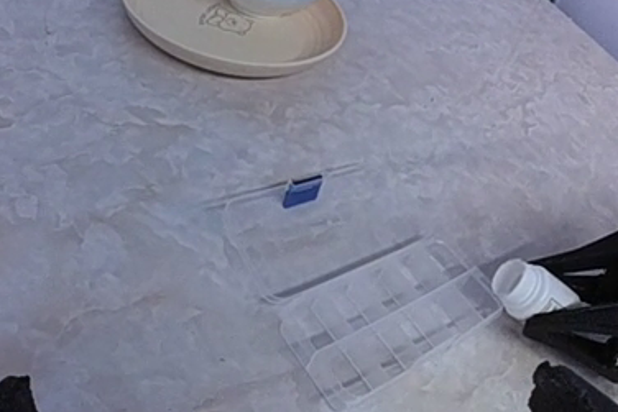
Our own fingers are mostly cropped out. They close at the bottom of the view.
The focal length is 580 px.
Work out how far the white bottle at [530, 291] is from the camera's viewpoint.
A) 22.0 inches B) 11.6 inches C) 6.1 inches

B

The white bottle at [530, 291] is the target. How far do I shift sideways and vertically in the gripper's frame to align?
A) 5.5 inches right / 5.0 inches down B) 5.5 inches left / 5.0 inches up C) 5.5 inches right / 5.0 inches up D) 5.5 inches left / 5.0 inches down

A

